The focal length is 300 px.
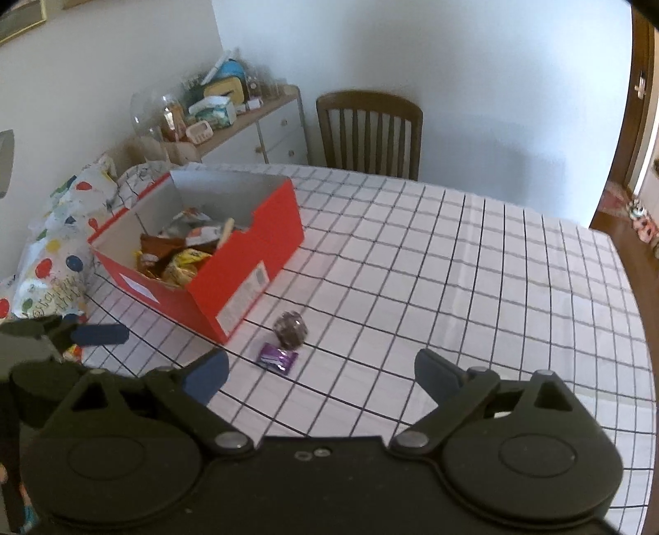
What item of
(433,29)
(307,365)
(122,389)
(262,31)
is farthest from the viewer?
(262,31)

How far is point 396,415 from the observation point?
10.43 inches

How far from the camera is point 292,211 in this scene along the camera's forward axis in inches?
15.87

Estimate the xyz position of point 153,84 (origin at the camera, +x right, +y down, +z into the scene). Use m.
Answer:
(-0.543, -0.626, 0.722)

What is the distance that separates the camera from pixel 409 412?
0.265 m

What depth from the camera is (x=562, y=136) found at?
735 millimetres

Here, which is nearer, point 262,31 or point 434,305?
point 434,305

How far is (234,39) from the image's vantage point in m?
0.956

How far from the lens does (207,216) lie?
480 millimetres

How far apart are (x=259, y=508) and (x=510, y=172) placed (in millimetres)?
1231

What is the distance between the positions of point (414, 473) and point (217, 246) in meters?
0.402

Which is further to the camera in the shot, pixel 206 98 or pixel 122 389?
pixel 206 98

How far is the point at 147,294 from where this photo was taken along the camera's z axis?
34.9 centimetres

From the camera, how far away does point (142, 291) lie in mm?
354

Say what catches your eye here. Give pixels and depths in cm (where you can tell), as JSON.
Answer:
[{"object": "purple candy wrapper", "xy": [279, 357], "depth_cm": 31.8}, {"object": "brown wrapped round snack", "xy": [291, 328], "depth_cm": 31.4}, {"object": "spotted bag", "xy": [58, 255]}]

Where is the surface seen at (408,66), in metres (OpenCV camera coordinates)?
(0.294, -0.734, 0.838)

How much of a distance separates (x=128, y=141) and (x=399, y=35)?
0.979m

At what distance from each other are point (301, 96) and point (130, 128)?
2.213 feet
